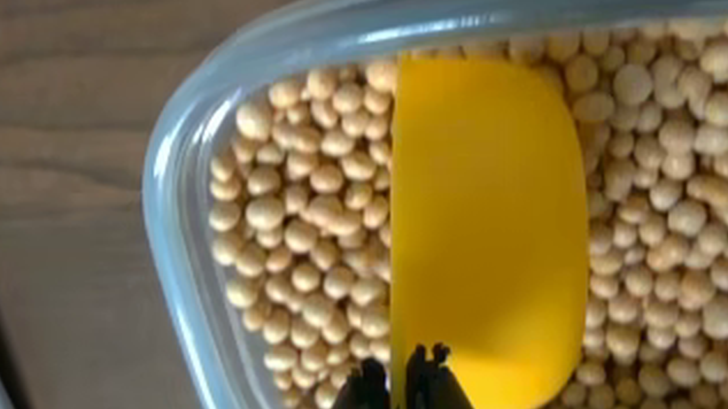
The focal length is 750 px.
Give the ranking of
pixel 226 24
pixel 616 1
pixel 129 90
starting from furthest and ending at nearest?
pixel 129 90 > pixel 226 24 > pixel 616 1

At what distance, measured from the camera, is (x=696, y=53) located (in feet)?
0.429

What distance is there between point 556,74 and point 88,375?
232mm

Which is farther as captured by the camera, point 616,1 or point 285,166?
point 285,166

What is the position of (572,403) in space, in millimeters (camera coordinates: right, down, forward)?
(47, 45, 170)

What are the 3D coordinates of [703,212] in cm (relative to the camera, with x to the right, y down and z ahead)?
(6.6, 0.1, 14.4)

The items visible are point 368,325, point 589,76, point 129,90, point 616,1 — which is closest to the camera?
point 616,1

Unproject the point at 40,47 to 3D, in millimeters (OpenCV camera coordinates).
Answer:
(-105, -51, 240)

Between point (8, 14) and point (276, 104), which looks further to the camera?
point (8, 14)

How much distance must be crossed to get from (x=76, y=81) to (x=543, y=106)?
17.0 centimetres

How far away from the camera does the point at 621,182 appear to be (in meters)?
0.145

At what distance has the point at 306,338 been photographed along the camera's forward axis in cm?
16.9

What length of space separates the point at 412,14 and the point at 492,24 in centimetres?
1.4

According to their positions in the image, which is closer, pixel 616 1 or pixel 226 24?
pixel 616 1

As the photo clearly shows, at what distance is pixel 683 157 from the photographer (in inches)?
5.53

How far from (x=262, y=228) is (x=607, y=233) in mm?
71

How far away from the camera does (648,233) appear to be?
14.8 centimetres

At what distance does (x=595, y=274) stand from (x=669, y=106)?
0.039 meters

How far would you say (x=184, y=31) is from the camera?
219mm

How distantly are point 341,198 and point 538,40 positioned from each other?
52 millimetres

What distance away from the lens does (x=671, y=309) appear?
154 mm

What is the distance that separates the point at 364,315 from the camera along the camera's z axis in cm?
16.5

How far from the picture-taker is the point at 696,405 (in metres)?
0.162
